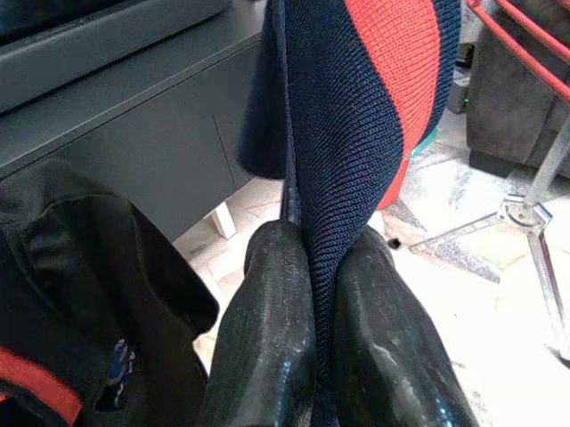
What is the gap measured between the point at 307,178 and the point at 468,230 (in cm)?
84.9

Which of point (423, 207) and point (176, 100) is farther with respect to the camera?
point (423, 207)

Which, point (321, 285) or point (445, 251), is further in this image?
point (445, 251)

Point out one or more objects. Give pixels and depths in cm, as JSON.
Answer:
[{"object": "navy-and-red garment", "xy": [357, 116], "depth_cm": 6.8}]

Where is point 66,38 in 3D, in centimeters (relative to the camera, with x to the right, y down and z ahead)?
(-40.0, -31.2, 64.1)

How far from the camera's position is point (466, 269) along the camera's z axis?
887mm

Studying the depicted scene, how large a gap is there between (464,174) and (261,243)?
1169 millimetres

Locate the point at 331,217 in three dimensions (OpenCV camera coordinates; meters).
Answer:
(0.008, 0.001, 0.071)

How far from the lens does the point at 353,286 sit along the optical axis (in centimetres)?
6.4

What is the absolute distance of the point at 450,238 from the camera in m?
0.911

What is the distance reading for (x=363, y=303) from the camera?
61 millimetres

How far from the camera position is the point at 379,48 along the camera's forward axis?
0.216 ft

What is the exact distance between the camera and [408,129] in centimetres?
7.0

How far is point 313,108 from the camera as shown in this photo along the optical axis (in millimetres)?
75

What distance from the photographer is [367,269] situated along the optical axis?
0.217 ft

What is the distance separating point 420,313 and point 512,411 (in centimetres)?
81.9
